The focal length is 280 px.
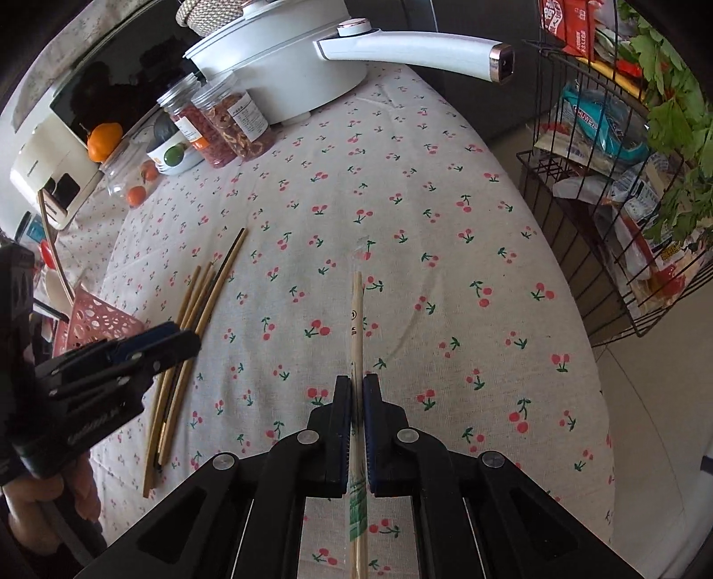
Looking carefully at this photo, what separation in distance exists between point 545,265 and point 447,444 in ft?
0.423

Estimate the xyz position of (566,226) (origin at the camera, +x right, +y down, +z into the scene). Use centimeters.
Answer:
(27.6, -11.6, 27.6)

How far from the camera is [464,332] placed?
153 mm

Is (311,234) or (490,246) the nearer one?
(490,246)

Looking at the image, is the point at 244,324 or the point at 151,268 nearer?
the point at 244,324

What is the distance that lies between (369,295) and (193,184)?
13.36 inches

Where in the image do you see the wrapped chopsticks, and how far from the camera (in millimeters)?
[357, 321], 145 millimeters

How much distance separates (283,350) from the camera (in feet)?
0.604

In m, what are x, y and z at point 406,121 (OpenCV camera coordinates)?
(0.052, -0.209, 0.242)

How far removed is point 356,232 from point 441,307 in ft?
0.288

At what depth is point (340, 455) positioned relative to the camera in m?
0.070

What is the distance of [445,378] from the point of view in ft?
0.481

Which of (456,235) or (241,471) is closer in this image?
(241,471)

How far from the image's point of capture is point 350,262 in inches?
7.66

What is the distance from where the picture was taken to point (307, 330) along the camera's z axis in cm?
18.5

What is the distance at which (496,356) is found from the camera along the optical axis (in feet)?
0.462

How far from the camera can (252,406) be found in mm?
175

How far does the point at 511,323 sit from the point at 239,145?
13.55 inches
